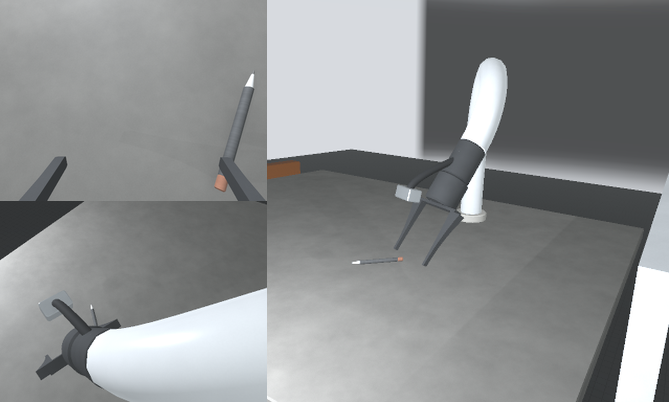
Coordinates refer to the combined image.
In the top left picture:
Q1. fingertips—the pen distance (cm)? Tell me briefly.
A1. approx 8.2 cm

